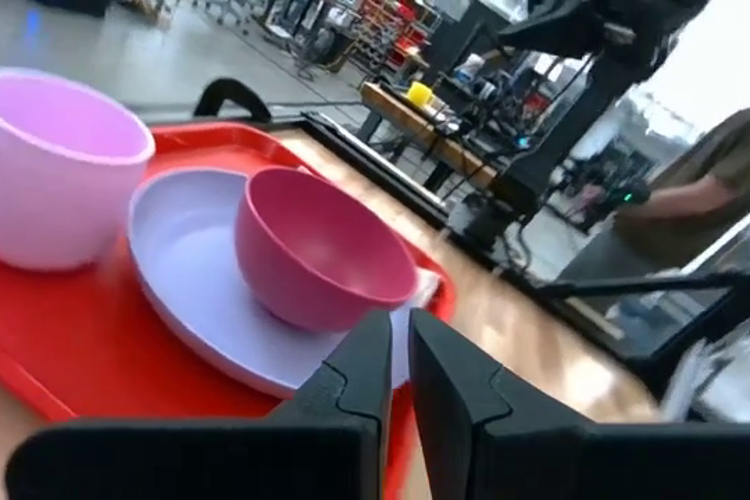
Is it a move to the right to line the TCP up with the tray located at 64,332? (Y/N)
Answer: N
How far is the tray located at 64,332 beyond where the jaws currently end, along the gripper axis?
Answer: 0.126 m more.
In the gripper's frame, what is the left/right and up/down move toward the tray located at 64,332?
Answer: Move 0.179 m to the left and 0.072 m down.
